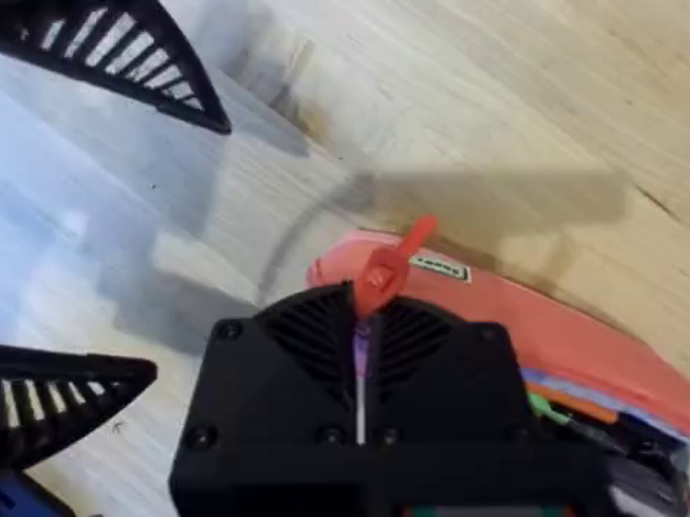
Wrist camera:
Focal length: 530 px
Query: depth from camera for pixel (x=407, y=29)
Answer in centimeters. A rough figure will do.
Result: Roughly 30 centimeters.
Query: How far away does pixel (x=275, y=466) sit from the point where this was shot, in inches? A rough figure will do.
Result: It's 4 inches away.
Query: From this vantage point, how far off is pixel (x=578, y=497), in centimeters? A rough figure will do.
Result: The depth is 10 centimeters.
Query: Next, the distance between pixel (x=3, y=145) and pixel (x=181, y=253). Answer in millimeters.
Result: Estimated: 129 millimeters.
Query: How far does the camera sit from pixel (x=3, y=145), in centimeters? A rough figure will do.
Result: Pixel (x=3, y=145) sits about 33 centimeters away.
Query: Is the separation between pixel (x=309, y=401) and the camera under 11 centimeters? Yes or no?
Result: no
